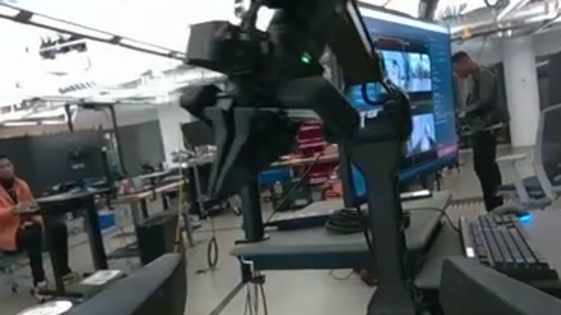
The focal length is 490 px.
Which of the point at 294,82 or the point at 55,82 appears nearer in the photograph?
the point at 294,82

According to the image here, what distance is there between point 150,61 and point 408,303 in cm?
499.5

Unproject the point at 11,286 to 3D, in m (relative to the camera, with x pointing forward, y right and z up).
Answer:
(4.707, -2.669, -1.285)

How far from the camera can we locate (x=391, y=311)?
0.640 m

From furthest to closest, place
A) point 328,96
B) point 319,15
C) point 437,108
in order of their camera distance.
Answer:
point 437,108 > point 319,15 > point 328,96

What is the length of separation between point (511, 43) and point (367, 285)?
9.224 feet

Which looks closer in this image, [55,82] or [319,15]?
[319,15]

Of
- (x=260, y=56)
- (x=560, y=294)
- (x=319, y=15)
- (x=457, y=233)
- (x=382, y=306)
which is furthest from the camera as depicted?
(x=457, y=233)

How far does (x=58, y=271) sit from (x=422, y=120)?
4000mm

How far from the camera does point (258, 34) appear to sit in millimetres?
400

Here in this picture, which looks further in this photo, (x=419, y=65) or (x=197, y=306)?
(x=197, y=306)

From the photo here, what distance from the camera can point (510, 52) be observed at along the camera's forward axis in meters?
4.812

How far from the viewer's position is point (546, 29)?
478.5 centimetres

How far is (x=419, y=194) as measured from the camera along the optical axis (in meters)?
1.453

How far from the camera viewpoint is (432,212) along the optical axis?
1254 mm

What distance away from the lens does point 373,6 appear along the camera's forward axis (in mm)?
1144

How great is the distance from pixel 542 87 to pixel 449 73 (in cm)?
379.6

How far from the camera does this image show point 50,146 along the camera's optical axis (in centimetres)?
445.5

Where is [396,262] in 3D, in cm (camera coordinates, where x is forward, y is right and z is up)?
(63.7, 15.1, -13.8)

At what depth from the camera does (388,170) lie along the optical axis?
62.8cm

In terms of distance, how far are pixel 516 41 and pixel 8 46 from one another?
5.065 m

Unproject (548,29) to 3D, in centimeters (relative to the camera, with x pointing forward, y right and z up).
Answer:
(478.8, 254.4, 121.2)

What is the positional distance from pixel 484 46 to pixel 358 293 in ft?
9.220
